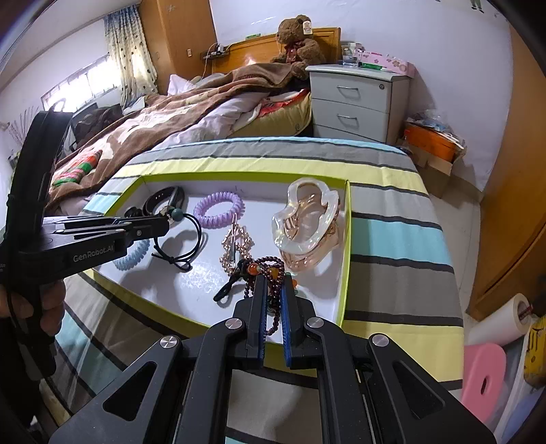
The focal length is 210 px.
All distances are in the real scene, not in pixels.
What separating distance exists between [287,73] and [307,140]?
0.891m

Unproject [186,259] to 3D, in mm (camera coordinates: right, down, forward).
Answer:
(-79, 28, 184)

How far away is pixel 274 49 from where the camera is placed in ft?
3.785

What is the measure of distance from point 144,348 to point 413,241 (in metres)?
0.254

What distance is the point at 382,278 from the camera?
5.83 inches

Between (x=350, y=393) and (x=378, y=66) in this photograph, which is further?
(x=378, y=66)

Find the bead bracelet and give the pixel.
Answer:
[269, 265]

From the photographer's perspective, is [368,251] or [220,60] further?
[220,60]

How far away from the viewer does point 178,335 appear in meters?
0.137

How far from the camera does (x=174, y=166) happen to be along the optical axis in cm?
32.7

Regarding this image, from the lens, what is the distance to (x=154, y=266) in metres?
0.183

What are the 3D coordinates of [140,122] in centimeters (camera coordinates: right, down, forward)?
(-81.0, -65.7, 98.6)

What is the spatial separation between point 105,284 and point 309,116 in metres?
1.047

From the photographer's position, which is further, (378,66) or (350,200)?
(378,66)

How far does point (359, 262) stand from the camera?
162 mm

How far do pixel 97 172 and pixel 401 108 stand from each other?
1.328 meters

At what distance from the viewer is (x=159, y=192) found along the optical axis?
0.823 feet

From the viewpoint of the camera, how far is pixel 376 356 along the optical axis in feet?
0.183
